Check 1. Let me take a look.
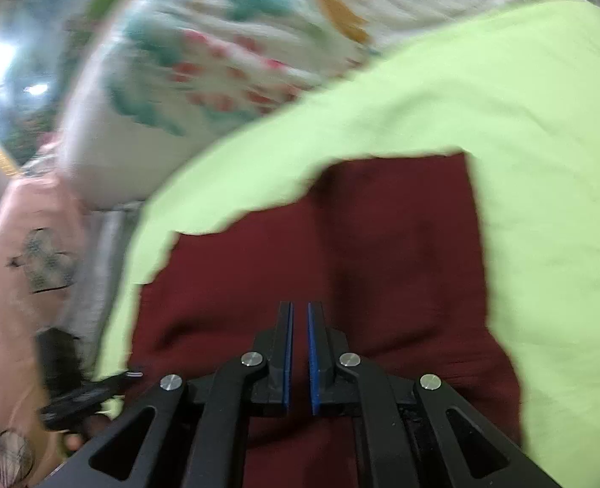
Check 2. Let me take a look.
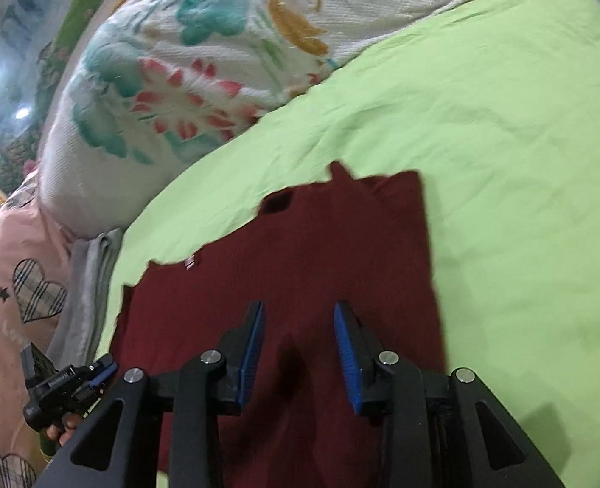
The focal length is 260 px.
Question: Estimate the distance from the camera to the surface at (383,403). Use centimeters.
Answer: 6.6 centimeters.

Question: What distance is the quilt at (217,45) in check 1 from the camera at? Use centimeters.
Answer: 32.0 centimeters.

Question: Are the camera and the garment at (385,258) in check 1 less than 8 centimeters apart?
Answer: No.

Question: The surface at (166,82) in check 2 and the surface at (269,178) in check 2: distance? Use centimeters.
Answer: 26.5 centimeters.

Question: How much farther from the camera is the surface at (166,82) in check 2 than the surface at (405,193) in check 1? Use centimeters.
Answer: 13.7 centimeters.

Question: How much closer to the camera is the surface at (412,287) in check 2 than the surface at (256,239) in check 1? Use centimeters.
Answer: 12.6 centimeters.

